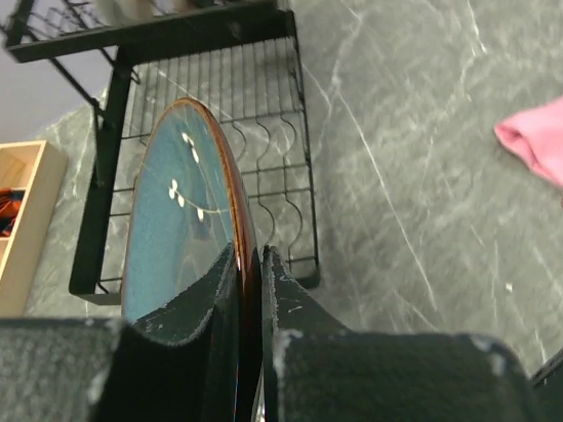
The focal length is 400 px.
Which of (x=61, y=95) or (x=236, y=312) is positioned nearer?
(x=236, y=312)

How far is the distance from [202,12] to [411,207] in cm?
32.4

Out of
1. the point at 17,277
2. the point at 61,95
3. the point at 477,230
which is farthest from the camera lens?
the point at 61,95

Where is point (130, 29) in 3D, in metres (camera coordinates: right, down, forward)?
(-0.135, -0.163, 0.352)

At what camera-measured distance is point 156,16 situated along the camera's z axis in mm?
347

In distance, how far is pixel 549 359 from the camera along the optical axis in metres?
0.409

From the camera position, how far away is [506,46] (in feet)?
1.891

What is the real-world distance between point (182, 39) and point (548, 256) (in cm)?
57.9

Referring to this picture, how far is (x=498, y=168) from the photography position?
50.1 centimetres

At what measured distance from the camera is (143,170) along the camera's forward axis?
0.793ft

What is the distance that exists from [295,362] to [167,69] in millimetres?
714

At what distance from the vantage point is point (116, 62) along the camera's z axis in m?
0.594

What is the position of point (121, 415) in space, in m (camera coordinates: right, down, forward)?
(-0.013, 0.016, 0.031)

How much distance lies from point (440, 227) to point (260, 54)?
0.390 m

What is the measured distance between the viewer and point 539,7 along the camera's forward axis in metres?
0.595

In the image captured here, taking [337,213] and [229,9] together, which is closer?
[229,9]

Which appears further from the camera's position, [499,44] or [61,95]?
[61,95]

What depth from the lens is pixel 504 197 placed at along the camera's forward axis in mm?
485

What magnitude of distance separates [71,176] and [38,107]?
0.143m

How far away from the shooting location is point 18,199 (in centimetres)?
54.2

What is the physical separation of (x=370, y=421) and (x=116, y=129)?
61.0 cm

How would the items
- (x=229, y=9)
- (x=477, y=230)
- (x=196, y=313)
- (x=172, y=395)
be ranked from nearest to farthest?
(x=172, y=395)
(x=196, y=313)
(x=229, y=9)
(x=477, y=230)

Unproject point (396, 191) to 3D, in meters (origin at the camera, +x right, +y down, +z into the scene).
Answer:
(0.145, -0.026, 0.512)
